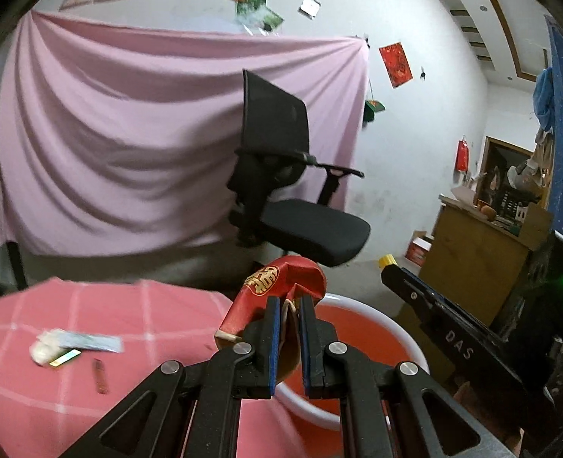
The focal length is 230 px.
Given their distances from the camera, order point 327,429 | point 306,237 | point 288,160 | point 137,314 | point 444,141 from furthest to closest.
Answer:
point 444,141 > point 306,237 > point 288,160 > point 137,314 > point 327,429

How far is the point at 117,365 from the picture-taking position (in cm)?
16.1

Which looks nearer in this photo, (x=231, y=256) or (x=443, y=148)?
(x=231, y=256)

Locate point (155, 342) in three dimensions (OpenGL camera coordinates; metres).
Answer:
(-0.141, -0.124, -0.211)

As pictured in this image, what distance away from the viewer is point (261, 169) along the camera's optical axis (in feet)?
1.963

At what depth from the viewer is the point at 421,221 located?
83.63 inches

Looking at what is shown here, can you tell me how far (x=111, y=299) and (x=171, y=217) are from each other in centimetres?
72.7

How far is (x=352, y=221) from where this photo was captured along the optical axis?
894mm

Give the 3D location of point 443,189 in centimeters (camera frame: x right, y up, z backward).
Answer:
(183.6, 47.8, -216.9)

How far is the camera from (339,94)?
1.078 metres

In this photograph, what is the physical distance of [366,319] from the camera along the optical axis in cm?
39.4

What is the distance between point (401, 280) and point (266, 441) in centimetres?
17.6

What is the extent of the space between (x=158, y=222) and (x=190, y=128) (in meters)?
0.407

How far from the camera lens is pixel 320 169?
1.167 meters

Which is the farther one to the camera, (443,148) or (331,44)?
(443,148)

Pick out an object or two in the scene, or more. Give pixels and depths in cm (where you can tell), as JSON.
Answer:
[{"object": "bluish packet", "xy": [76, 344]}, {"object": "wooden cabinet", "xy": [475, 261], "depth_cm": 62.0}, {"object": "hanging pink sheet", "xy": [132, 139], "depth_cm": 69.7}, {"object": "black office chair", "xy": [297, 200]}, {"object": "crumpled red wrapper", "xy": [278, 291], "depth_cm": 12.4}, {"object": "pink checked tablecloth", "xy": [95, 387]}]

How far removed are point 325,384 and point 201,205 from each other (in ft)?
3.215

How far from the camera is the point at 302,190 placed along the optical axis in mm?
1168
